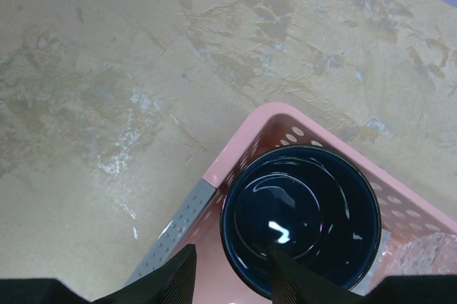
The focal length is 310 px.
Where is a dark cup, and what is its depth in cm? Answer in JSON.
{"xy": [301, 210], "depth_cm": 24.0}
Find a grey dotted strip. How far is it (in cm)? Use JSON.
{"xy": [172, 232], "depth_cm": 16.7}
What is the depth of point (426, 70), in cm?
27.6
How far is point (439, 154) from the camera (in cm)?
26.8
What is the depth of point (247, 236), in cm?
23.9
